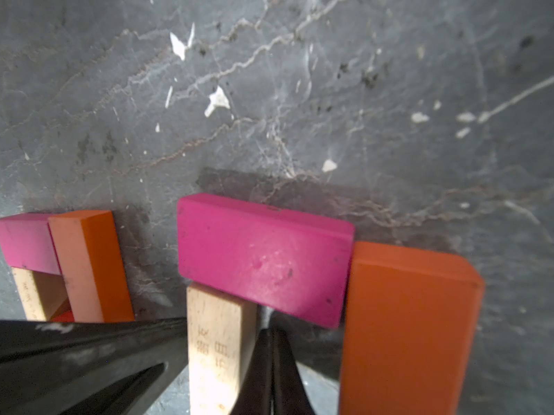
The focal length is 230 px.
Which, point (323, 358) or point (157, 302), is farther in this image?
point (157, 302)

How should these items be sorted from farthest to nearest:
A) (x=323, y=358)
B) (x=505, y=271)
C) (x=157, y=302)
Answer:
(x=157, y=302) → (x=323, y=358) → (x=505, y=271)

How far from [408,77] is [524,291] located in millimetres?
64

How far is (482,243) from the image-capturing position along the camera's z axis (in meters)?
0.066

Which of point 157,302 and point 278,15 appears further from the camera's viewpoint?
point 157,302

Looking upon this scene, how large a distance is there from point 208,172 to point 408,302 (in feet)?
0.259

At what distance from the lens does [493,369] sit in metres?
0.071

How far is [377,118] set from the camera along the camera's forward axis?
6.9 cm

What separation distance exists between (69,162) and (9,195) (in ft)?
0.258

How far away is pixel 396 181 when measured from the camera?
70mm

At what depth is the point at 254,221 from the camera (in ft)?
0.240

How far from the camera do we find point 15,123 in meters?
0.137

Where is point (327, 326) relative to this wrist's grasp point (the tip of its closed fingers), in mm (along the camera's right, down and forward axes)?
(15, -16, -23)

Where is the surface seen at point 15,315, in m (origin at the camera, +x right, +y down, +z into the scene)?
(-0.220, 0.085, 0.194)

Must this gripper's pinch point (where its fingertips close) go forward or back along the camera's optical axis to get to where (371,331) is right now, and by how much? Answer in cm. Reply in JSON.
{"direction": "back", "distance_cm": 2.9}

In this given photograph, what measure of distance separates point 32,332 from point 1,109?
140 mm

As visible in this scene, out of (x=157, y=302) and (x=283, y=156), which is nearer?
(x=283, y=156)

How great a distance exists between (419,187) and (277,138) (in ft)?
0.153

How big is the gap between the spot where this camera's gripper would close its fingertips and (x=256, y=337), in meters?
0.011

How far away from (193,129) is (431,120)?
8.1 cm

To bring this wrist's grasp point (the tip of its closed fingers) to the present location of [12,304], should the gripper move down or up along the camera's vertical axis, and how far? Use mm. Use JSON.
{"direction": "down", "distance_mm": 24}

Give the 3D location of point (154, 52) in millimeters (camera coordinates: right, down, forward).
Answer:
(-48, -57, 91)

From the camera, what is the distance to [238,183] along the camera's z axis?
3.54 inches

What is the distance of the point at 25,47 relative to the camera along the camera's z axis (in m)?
0.119

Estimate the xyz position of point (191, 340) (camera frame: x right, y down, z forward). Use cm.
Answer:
(-3.5, 5.1, 9.5)

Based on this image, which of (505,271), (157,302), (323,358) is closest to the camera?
(505,271)

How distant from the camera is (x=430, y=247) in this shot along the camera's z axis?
2.79 inches
